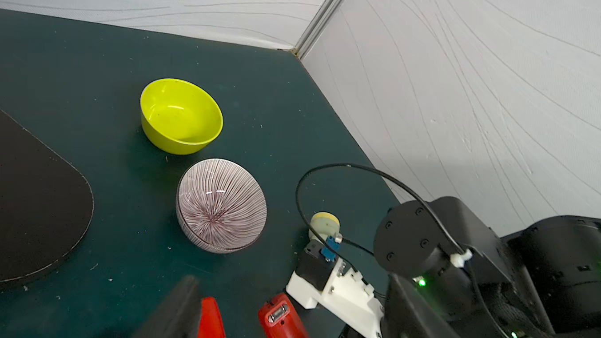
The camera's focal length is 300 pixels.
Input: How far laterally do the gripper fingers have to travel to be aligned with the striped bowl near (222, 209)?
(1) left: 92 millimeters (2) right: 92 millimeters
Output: 1
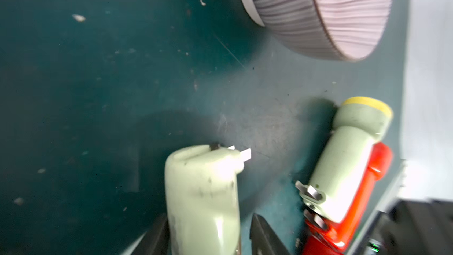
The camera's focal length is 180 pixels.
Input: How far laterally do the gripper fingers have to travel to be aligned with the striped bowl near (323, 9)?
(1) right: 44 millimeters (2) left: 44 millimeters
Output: 1
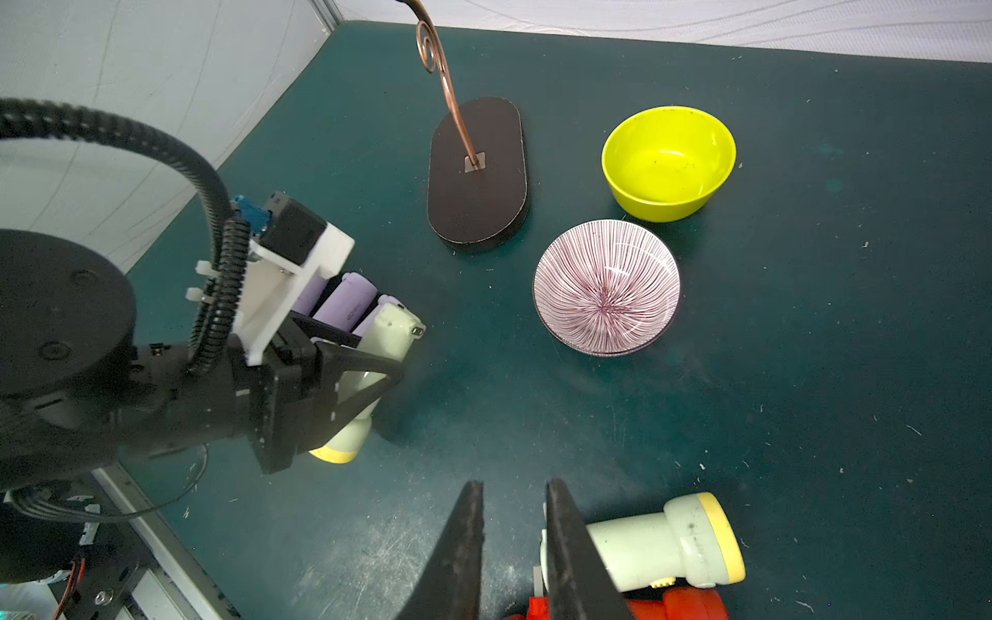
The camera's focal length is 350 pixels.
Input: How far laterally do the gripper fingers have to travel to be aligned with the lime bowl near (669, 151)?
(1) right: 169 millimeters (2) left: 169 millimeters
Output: 1
